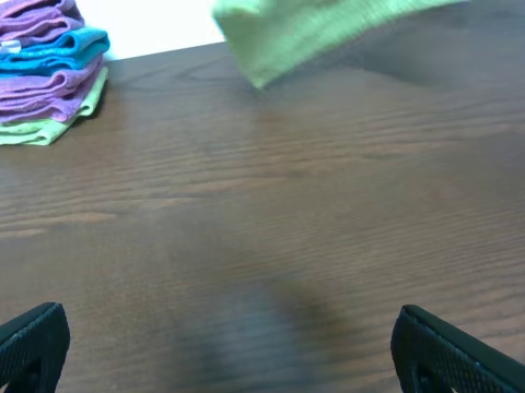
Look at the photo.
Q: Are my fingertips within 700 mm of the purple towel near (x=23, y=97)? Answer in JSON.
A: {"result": true}
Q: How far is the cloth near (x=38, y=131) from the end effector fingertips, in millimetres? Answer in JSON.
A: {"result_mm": 397}
